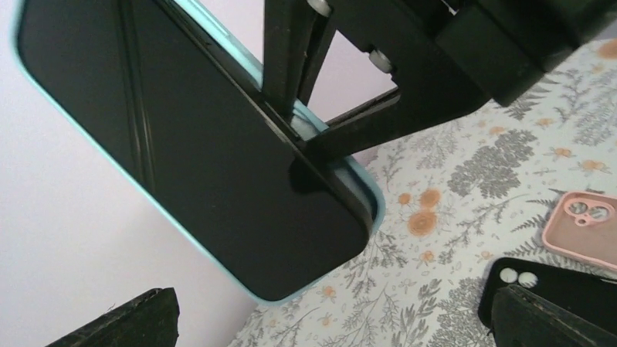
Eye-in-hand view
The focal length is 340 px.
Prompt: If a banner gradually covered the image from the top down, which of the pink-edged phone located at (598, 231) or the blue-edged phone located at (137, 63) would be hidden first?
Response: The blue-edged phone

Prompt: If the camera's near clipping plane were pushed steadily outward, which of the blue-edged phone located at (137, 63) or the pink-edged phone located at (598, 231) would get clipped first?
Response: The blue-edged phone

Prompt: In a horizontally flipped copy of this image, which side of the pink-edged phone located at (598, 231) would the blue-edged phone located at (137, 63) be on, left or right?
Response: Right

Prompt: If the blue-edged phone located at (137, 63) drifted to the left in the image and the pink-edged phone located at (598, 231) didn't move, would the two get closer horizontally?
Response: No

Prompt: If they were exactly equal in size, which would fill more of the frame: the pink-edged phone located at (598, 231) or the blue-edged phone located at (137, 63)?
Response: The blue-edged phone

